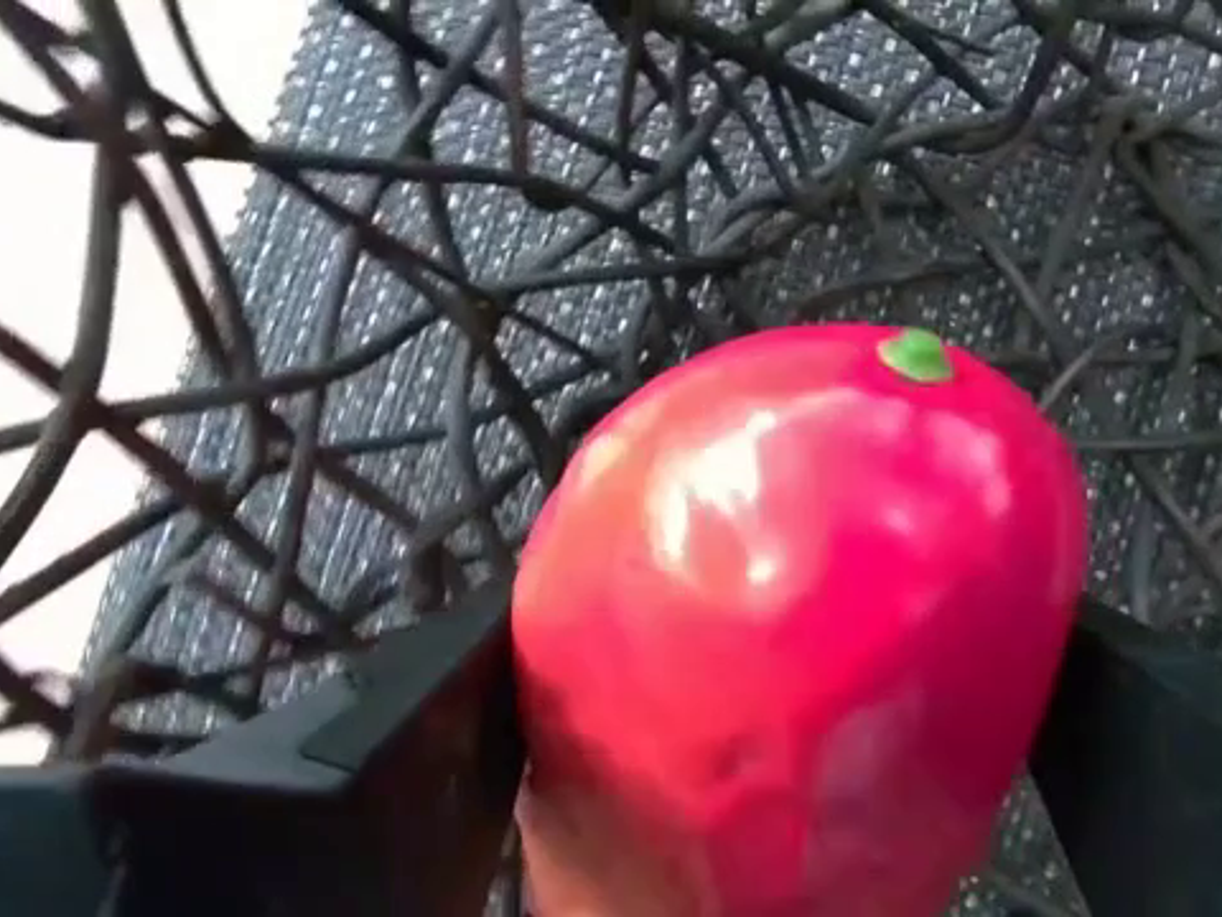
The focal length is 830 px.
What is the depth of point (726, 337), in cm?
16.6
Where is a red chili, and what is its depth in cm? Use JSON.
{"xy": [798, 587], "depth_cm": 6.8}
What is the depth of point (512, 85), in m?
0.17
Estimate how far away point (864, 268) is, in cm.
16.5
